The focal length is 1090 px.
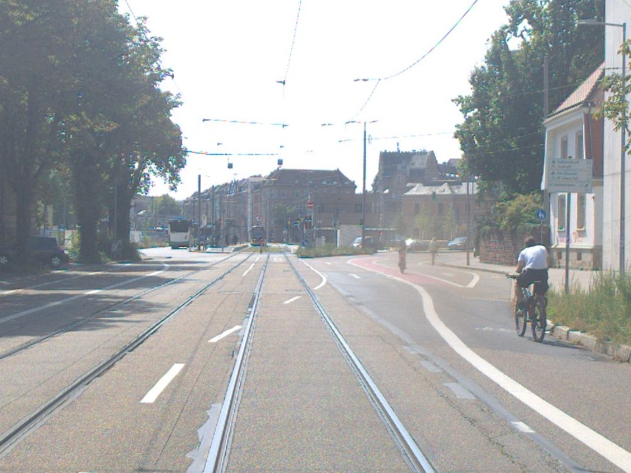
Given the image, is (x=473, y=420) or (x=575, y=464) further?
(x=473, y=420)

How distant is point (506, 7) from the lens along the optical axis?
78260 millimetres

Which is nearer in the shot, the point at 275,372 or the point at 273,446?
the point at 273,446

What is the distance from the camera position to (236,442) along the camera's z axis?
27.5 ft

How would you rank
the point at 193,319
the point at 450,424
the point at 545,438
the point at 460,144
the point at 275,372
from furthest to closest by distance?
the point at 460,144 > the point at 193,319 > the point at 275,372 > the point at 450,424 > the point at 545,438

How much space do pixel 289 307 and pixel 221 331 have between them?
20.7ft

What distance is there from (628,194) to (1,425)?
3116 cm

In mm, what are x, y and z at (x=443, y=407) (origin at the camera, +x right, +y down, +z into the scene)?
(1177, 1500, 10011)

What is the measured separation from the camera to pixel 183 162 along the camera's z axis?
74.9 metres

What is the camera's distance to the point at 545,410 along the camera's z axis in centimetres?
1012

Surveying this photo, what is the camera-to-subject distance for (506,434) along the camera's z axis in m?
8.54

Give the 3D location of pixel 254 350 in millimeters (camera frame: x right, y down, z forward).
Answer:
(-839, 1497, 15044)

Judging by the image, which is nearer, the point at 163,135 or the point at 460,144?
the point at 163,135

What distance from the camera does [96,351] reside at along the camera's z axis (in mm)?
14591

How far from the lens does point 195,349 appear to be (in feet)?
48.6

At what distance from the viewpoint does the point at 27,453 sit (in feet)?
25.7

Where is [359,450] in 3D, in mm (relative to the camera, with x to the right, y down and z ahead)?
(325, 1509, 8049)

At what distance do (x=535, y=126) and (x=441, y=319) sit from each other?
181 ft

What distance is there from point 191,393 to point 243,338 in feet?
19.8

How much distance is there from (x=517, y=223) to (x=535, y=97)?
11.0 metres

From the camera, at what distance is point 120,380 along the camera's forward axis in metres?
11.6

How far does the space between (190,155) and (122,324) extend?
55.8 meters

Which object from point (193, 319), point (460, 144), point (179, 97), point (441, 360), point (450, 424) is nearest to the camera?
point (450, 424)
